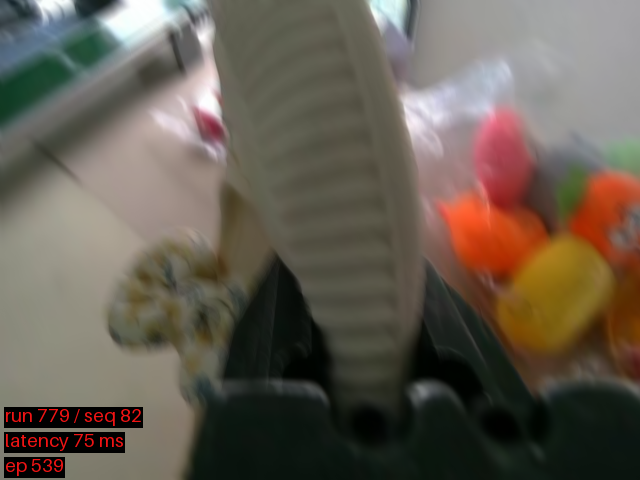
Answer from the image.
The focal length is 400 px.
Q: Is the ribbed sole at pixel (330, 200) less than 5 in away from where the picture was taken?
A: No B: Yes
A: B
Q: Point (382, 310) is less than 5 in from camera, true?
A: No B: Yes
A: B
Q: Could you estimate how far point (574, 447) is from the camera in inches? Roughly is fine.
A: 2 in
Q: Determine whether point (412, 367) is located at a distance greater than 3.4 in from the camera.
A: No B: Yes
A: A
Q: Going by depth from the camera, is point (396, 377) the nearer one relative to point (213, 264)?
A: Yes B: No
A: A
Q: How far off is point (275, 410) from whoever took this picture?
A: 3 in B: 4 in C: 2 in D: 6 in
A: C
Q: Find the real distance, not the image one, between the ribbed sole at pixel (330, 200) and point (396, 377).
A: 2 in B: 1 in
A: B
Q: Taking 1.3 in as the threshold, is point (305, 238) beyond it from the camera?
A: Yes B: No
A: A
